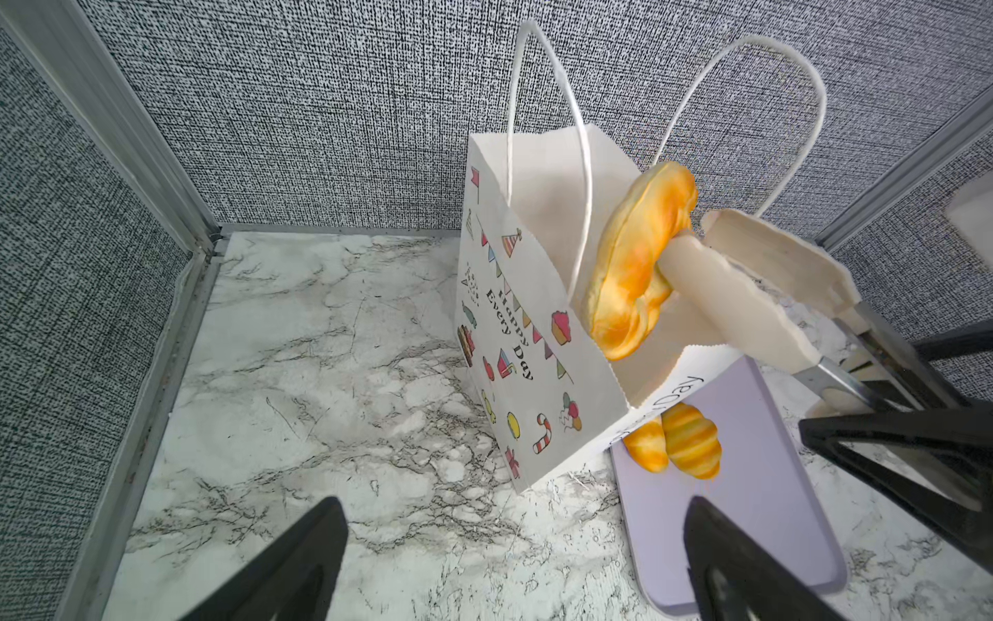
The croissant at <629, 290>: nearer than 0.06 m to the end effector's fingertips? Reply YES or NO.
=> NO.
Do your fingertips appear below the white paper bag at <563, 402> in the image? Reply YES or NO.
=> YES.
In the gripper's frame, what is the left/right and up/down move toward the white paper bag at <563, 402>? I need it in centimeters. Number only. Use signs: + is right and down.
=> 3.8, 6.4
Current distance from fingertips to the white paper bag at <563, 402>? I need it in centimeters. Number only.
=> 14.3
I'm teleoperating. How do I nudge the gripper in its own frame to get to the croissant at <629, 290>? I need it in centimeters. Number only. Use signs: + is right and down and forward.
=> 5.9, -2.4, 9.3
